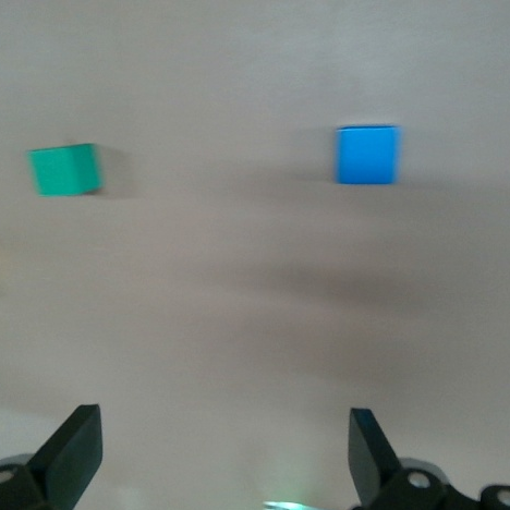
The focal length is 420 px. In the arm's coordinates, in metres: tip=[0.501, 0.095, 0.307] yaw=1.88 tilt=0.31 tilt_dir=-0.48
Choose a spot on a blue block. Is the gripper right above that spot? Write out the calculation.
Blue block: pixel (368, 147)
Going straight down, the gripper lands at: (308, 224)
Offset right in the image ≈ 0.056 m
Offset up in the image ≈ 0.083 m
Image right, in the arm's axes = (cos(yaw), sin(yaw)) = (cos(1.88), sin(1.88)) = (-0.304, 0.953)
Image up, in the arm's axes = (-sin(yaw), cos(yaw)) = (-0.953, -0.304)
Move = offset right × image right + offset up × image up = 0.056 × (-0.304, 0.953) + 0.083 × (-0.953, -0.304) = (-0.096, 0.028) m
Target = tip + move = (0.501, 0.095) + (-0.096, 0.028) = (0.405, 0.123) m
Distance to move = √((-0.096)² + 0.028²) = 0.100 m
Lined up (within 0.02 m)? 0.100 ≥ 0.02, so no
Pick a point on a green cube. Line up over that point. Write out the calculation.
Green cube: pixel (65, 171)
Going straight down, the gripper lands at: (308, 224)
Offset right in the image ≈ -0.249 m
Offset up in the image ≈ 0.059 m
Image right, in the arm's axes = (cos(yaw), sin(yaw)) = (cos(1.88), sin(1.88)) = (-0.304, 0.953)
Image up, in the arm's axes = (-sin(yaw), cos(yaw)) = (-0.953, -0.304)
Move = offset right × image right + offset up × image up = -0.249 × (-0.304, 0.953) + 0.059 × (-0.953, -0.304) = (0.019, -0.255) m
Target = tip + move = (0.501, 0.095) + (0.019, -0.255) = (0.520, -0.160) m
Distance to move = √(0.019² + (-0.255)²) = 0.256 m
Lined up already (within 0.02 m)? 0.256 ≥ 0.02, so no
